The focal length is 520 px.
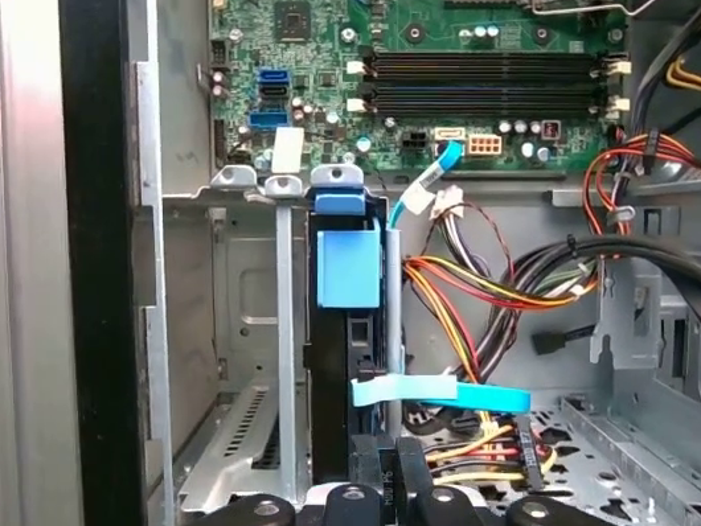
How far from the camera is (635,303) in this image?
0.912 ft

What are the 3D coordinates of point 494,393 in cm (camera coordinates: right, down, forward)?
(4.8, 4.4, 17.5)

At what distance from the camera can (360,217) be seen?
0.18 metres

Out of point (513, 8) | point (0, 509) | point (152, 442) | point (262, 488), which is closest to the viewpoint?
point (152, 442)

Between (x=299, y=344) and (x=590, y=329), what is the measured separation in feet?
0.72

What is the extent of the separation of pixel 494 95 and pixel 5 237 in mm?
320

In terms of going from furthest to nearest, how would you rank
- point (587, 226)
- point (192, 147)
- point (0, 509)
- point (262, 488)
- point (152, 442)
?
1. point (0, 509)
2. point (587, 226)
3. point (192, 147)
4. point (262, 488)
5. point (152, 442)

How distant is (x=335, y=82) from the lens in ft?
1.01

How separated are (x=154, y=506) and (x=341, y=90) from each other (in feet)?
0.78

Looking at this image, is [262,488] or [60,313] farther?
[60,313]

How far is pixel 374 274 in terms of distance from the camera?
0.18 metres

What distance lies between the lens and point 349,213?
6.77 inches

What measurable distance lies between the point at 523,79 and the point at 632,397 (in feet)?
0.65

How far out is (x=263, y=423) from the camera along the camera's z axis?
10.53 inches

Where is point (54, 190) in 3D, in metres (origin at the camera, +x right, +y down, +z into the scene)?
(-0.191, -0.047, 0.336)

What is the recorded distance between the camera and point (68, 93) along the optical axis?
15.5 cm

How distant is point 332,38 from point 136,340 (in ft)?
0.72

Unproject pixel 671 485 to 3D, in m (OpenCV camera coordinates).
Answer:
(0.147, 0.102, 0.237)

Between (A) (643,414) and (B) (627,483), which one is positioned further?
(A) (643,414)

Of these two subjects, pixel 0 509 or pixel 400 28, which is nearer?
pixel 400 28

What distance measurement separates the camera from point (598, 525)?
0.10 meters

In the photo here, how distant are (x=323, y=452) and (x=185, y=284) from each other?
12.8 cm

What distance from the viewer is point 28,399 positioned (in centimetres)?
34.7
